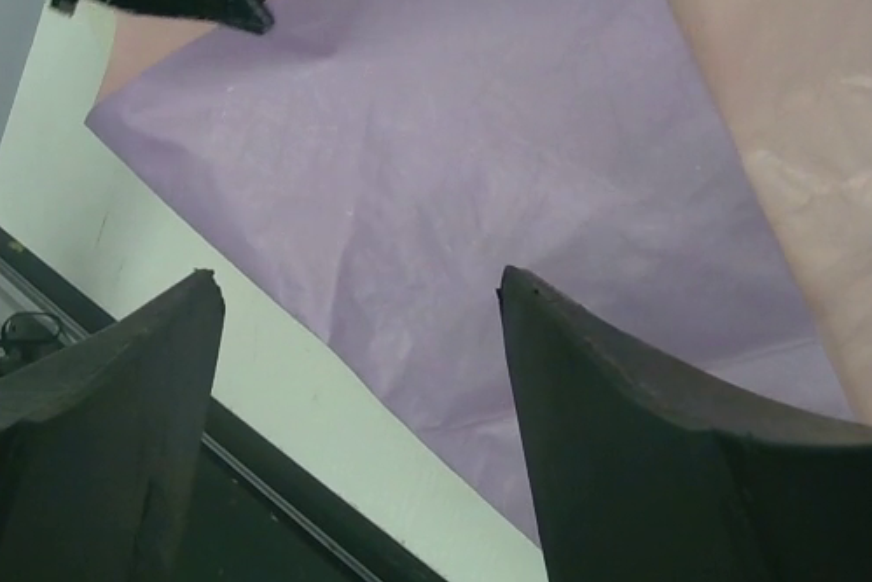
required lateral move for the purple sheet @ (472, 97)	right
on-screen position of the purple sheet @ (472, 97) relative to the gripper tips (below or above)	above
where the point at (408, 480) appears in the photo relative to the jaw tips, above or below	below
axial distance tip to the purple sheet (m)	0.21
